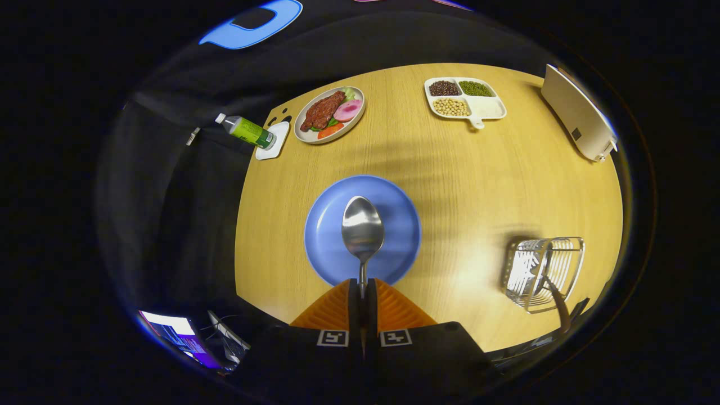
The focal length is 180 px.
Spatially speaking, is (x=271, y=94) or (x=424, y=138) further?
(x=271, y=94)

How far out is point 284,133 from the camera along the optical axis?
480 millimetres

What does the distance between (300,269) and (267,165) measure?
367mm

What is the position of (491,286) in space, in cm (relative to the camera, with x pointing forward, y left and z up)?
(20.7, -19.2, -13.3)

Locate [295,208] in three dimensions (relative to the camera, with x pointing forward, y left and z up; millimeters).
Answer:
(397, 157, 3)

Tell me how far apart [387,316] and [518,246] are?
22.8 cm

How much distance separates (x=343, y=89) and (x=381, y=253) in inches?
18.64

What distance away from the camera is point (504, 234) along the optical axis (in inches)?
8.53

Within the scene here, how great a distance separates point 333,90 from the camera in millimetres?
406

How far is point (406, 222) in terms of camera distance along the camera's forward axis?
27.8 centimetres

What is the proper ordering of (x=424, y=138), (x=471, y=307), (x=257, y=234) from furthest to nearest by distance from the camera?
(x=257, y=234), (x=424, y=138), (x=471, y=307)

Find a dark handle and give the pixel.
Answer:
(557, 298)

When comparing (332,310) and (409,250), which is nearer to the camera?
(332,310)

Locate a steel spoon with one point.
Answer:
(363, 228)

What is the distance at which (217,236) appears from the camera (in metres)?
0.687

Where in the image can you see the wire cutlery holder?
(543, 270)

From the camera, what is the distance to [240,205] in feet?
1.685

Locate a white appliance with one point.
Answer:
[579,118]

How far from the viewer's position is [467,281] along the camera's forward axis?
0.744ft

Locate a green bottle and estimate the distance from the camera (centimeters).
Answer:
[247,130], 39.8 centimeters

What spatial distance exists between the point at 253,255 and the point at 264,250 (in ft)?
0.195

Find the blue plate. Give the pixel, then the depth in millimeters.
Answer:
(326, 247), 327 millimeters

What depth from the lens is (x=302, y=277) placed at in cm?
35.2
